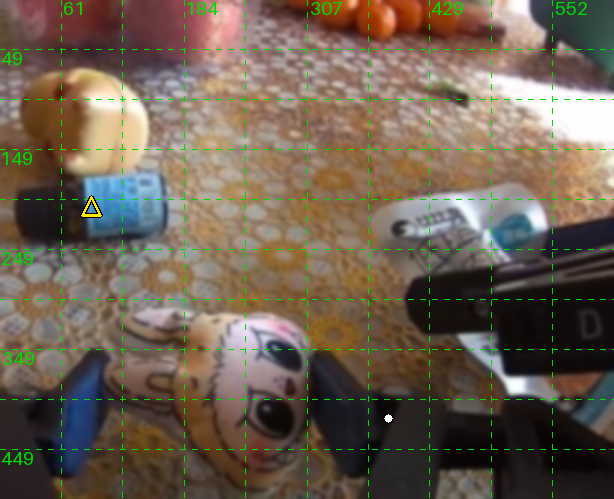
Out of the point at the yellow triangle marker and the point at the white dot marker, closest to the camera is the point at the white dot marker.
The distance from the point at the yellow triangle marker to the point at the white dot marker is 15.2 cm.
